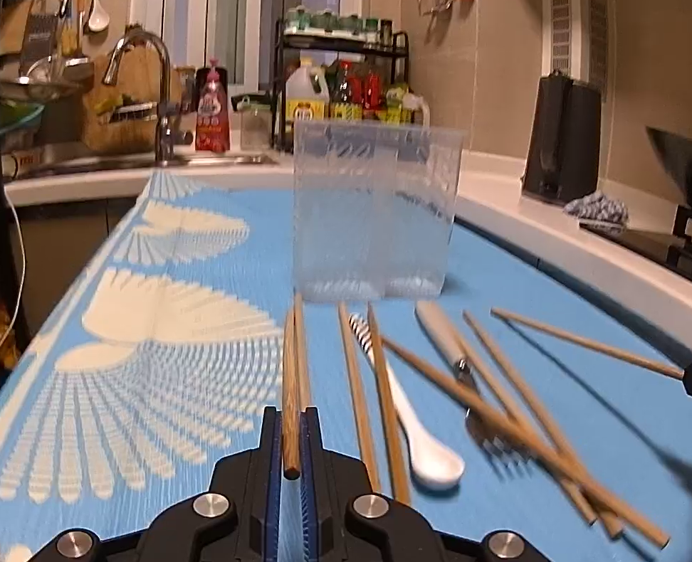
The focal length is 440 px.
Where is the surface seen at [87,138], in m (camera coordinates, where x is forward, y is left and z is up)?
(1.081, 0.747, 0.439)

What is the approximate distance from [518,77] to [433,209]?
0.851 meters

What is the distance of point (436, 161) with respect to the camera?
1.196 ft

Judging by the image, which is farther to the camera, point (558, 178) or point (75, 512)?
point (558, 178)

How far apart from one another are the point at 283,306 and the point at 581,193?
2.108 feet

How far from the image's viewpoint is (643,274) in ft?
1.192

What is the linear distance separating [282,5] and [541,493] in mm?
1531

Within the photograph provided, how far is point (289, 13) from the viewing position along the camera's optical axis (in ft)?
3.608

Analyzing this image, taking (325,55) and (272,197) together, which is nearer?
(272,197)

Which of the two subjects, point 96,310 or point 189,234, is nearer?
point 96,310

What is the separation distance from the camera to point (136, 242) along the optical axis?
1.482 feet

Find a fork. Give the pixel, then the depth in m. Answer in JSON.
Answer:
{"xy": [485, 433], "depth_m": 0.221}

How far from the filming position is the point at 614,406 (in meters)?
0.251

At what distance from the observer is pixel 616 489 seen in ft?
0.588

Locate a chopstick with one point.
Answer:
(294, 388)

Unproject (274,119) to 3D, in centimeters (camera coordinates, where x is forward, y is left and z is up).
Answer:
(125.8, 20.7, 49.6)

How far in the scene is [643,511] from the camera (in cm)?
16.2

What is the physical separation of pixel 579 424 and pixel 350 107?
3.726ft

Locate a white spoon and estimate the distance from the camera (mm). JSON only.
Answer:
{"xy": [423, 438], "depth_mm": 209}

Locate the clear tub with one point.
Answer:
(377, 218)

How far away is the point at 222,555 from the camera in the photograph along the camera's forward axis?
6.4 centimetres
